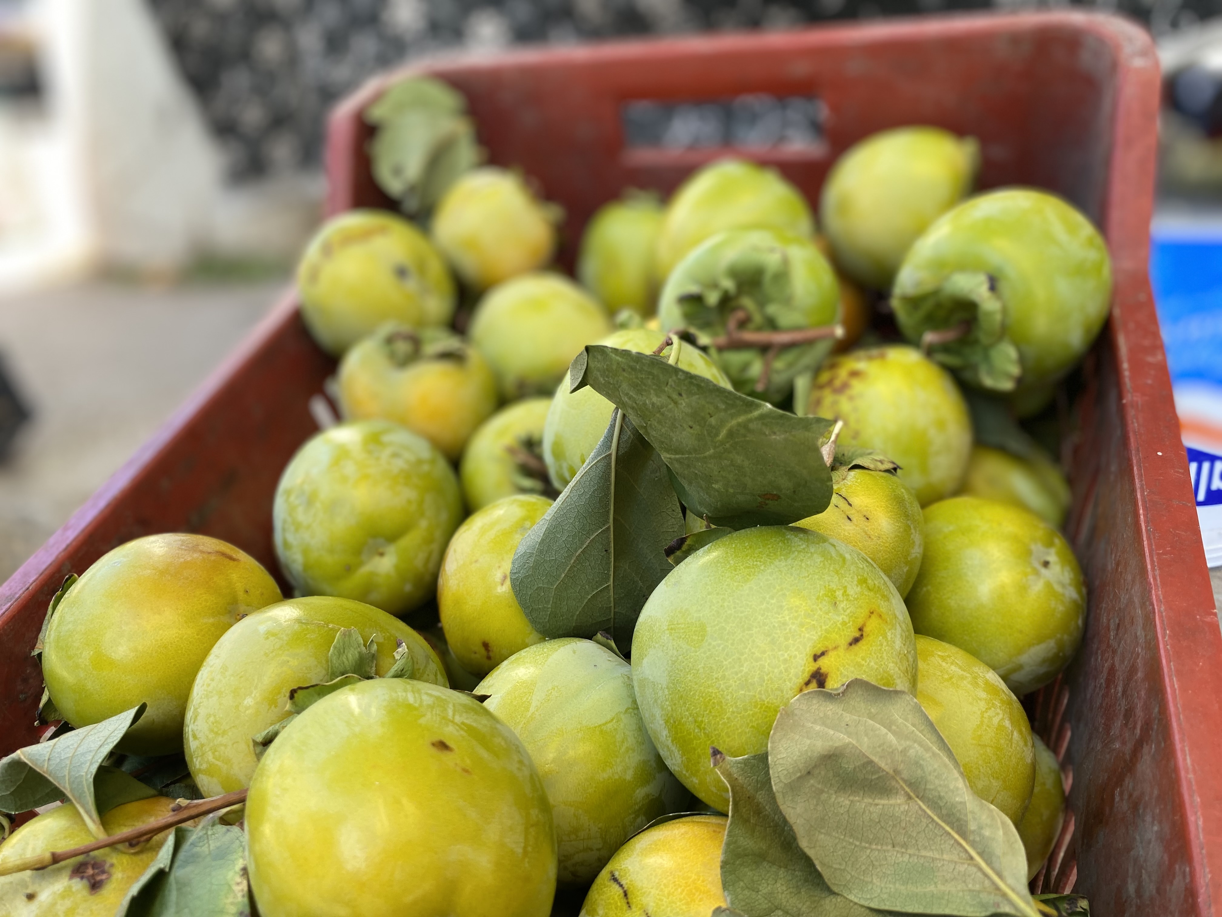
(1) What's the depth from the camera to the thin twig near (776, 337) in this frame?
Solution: 49.8 cm.
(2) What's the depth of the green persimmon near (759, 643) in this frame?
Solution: 35.5 cm.
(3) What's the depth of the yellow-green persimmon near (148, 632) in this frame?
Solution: 41.3 cm.
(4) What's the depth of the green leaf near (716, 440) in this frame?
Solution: 36.2 cm.
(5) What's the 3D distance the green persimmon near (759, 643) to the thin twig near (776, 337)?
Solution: 16.8 cm.
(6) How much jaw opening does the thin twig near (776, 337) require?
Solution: 0.5 cm.
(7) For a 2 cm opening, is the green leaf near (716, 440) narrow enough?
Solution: No.
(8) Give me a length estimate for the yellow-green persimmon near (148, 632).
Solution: 6.8 cm.
